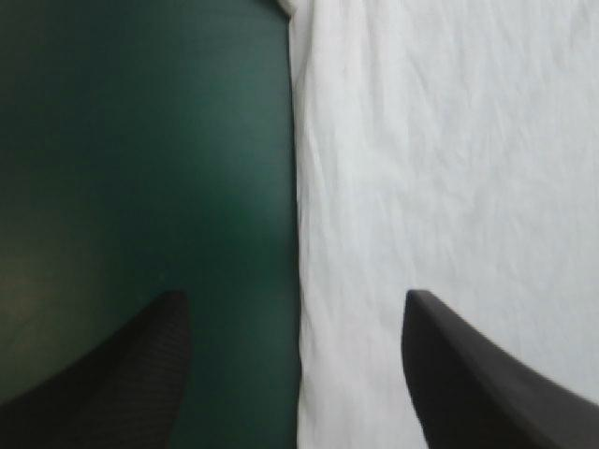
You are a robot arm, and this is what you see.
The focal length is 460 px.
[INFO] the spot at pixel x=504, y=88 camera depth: 9.5 inches.
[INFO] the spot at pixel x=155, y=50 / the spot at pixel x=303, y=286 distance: 5.2 inches.
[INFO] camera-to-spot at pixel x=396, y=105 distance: 9.1 inches.
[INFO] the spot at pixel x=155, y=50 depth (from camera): 8.6 inches.
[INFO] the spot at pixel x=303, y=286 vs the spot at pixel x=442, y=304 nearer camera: The spot at pixel x=442, y=304.
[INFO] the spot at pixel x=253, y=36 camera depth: 8.8 inches.
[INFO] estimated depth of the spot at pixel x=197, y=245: 8.7 inches.
